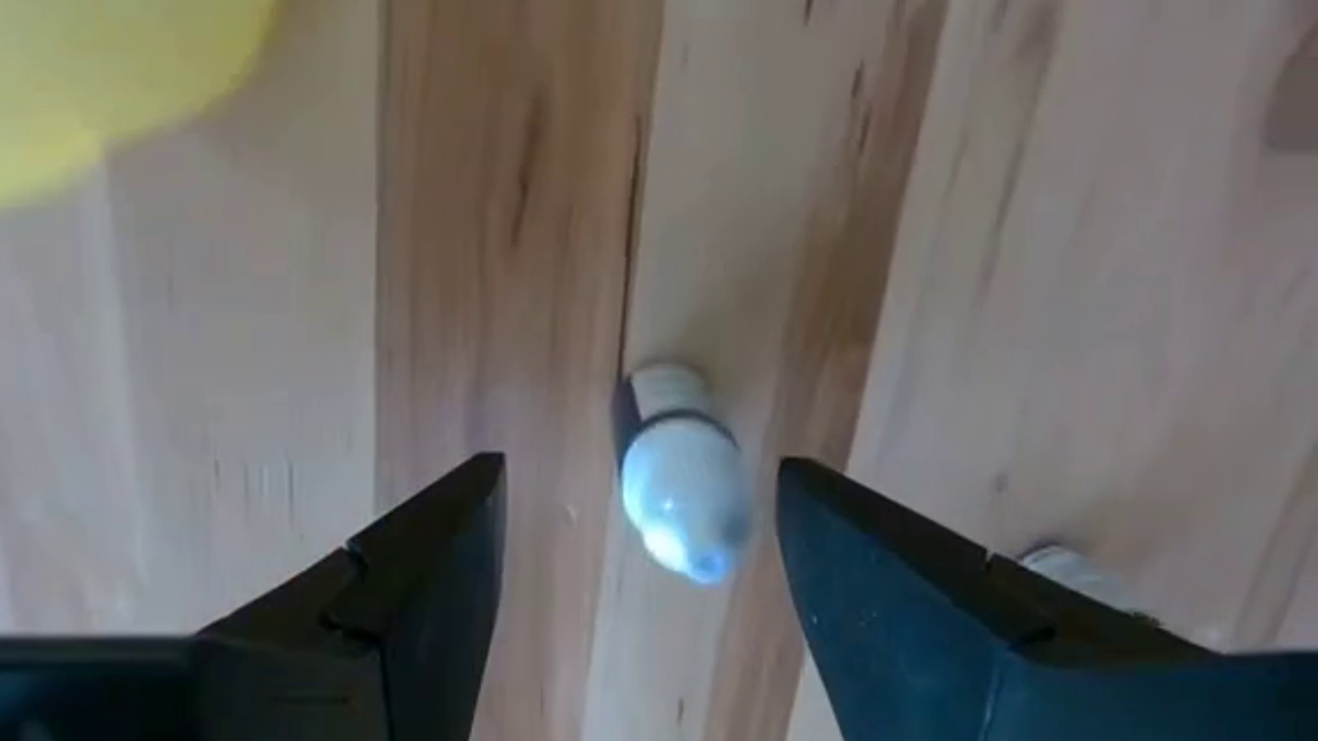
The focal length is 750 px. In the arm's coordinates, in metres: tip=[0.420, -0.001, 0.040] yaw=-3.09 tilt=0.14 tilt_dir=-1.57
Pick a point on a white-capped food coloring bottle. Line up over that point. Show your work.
White-capped food coloring bottle: at (677, 472)
Where the gripper would land: (656, 497)
Offset right in the picture ~ 0.002 m
Offset up in the picture ~ 0.008 m
Picture right, in the arm's axes = (cos(yaw), sin(yaw)) = (cos(-3.09), sin(-3.09)) = (-0.999, -0.052)
Picture up, in the arm's axes = (-sin(yaw), cos(yaw)) = (0.052, -0.999)
Move = offset right * picture right + offset up * picture up = 0.002 * (-0.999, -0.052) + 0.008 * (0.052, -0.999) = (-0.002, -0.008) m
Goal = tip + move = (0.420, -0.001) + (-0.002, -0.008) = (0.418, -0.009) m
Length of the move = sqrt((-0.002)**2 + (-0.008)**2) = 0.008 m
Lined up to begin with (within 0.02 m)? 0.008 < 0.02, so yes
